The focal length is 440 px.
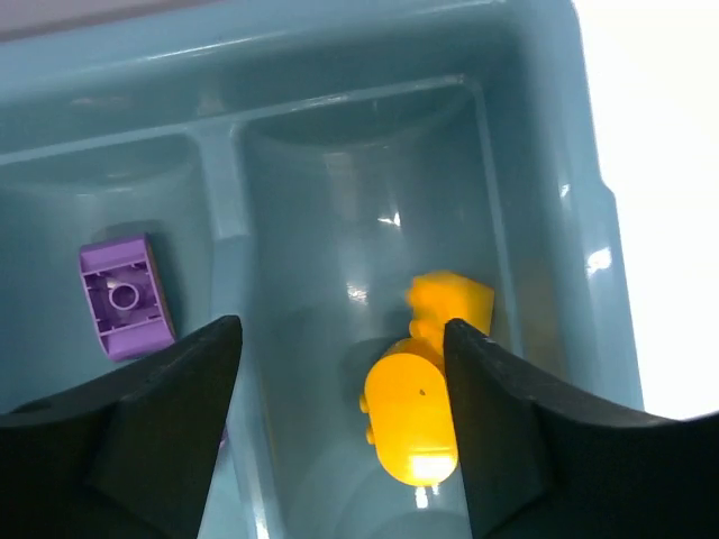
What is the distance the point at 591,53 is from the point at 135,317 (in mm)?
265

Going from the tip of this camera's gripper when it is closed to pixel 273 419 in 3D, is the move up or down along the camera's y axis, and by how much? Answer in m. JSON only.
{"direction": "down", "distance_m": 0.040}

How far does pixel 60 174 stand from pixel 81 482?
18.5 cm

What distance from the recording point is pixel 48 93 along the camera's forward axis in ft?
0.492

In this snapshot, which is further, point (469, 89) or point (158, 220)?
point (158, 220)

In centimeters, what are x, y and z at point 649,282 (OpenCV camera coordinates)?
(15.3, 0.3, 22.6)

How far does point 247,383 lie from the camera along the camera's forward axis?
0.527 feet

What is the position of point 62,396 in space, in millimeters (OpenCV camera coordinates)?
(-55, 23, 81)

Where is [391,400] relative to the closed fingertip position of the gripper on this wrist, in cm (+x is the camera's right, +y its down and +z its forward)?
(2.2, 3.8, 4.6)

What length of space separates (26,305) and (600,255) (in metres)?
0.242

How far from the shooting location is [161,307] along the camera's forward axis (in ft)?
0.687

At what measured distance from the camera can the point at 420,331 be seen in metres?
0.199

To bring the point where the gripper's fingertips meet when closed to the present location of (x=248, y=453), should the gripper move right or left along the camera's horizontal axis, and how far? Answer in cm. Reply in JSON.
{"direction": "left", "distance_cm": 3.3}

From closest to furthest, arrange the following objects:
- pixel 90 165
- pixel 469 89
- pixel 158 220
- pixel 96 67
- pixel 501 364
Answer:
pixel 501 364 → pixel 96 67 → pixel 469 89 → pixel 90 165 → pixel 158 220

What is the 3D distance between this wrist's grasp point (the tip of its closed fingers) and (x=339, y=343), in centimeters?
7.5

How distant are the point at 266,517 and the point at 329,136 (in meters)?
0.161

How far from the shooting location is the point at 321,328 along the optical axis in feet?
0.721

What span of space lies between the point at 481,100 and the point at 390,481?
189 millimetres

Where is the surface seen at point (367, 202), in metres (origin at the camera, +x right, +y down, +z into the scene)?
(0.006, -0.037, 0.220)

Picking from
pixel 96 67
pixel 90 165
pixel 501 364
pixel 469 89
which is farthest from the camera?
pixel 90 165

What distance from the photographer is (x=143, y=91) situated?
15.5 centimetres

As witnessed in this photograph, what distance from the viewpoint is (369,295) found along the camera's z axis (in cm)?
22.2

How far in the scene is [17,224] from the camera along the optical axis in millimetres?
204

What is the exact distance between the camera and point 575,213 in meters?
0.138

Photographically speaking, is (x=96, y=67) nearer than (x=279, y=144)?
Yes

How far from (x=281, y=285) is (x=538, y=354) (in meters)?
0.114

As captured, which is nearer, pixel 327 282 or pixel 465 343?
pixel 465 343
